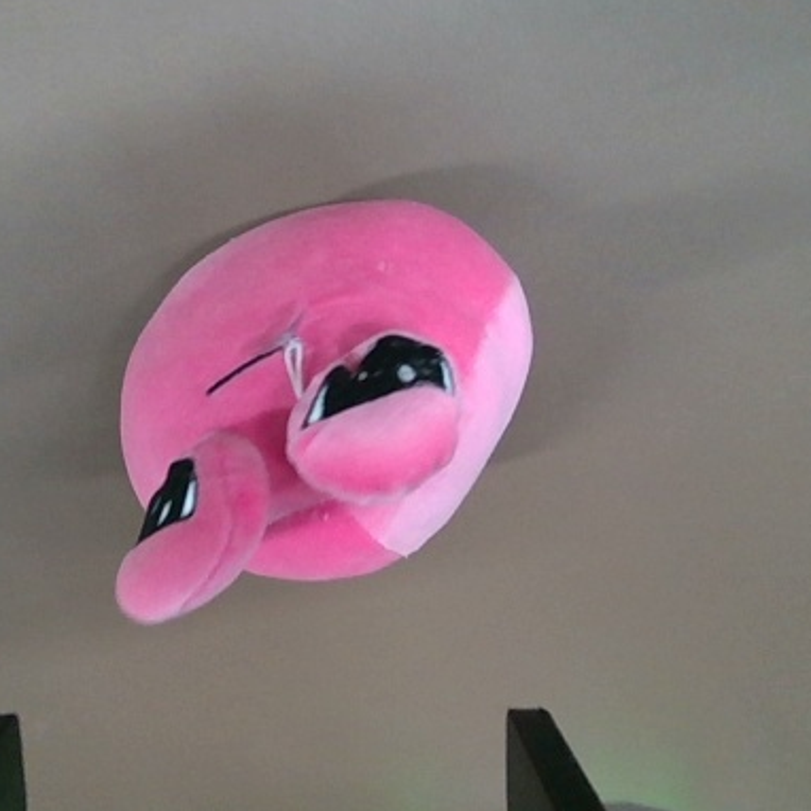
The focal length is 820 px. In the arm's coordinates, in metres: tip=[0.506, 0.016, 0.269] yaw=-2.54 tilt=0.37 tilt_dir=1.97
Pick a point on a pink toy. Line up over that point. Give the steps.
Pink toy: pixel (323, 385)
Going straight down, the gripper lands at: (305, 483)
Gap right in the picture ≈ 0.004 m
Gap up in the picture ≈ 0.022 m
Picture right, in the arm's axes = (cos(yaw), sin(yaw)) = (cos(-2.54), sin(-2.54)) = (-0.824, -0.566)
Picture up, in the arm's axes = (-sin(yaw), cos(yaw)) = (0.566, -0.824)
Move = gap right * picture right + gap up * picture up = 0.004 * (-0.824, -0.566) + 0.022 * (0.566, -0.824) = (0.009, -0.020) m
New position = tip + move = (0.506, 0.016) + (0.009, -0.020) = (0.515, -0.004) m
Distance to move = sqrt(0.009^2 + (-0.020)^2) = 0.022 m
Lined up before the move (within 0.02 m)? 0.022 >= 0.02, so no
